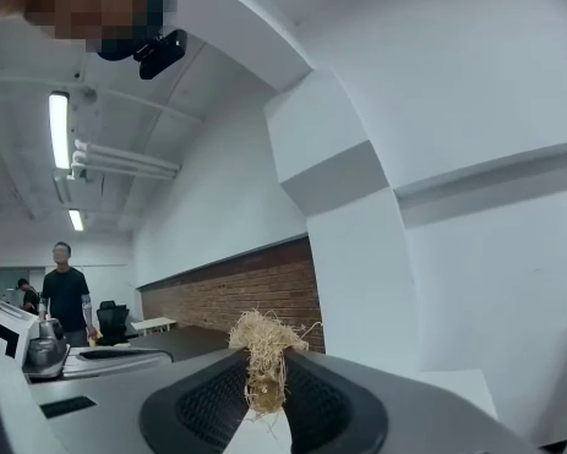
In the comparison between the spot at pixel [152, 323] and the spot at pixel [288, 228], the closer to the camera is the spot at pixel [288, 228].
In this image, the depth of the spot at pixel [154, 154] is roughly 2.2 m.
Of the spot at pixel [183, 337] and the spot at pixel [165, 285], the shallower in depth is the spot at pixel [183, 337].
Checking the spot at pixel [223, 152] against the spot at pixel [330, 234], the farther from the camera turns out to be the spot at pixel [223, 152].
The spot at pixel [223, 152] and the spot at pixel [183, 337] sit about 1.7 m from each other.
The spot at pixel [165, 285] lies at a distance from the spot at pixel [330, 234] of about 2.8 m.
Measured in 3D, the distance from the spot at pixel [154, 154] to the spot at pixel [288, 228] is 2.4 m.
